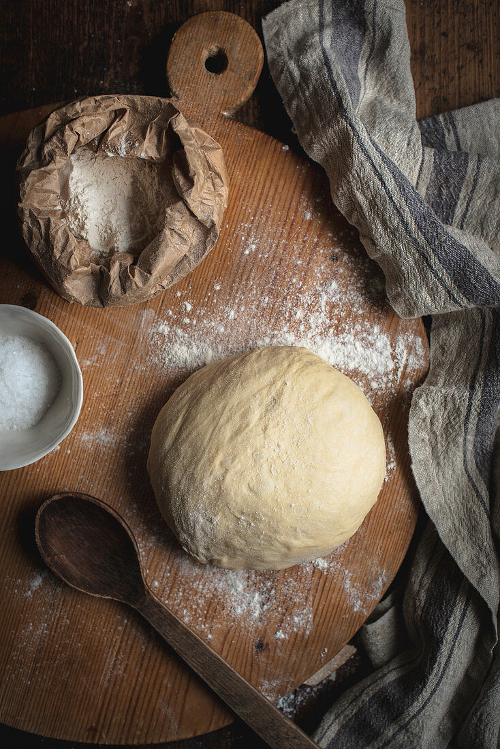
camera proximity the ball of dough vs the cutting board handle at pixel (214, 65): ball of dough
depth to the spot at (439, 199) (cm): 48
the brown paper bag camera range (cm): 42
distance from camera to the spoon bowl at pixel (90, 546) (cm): 45
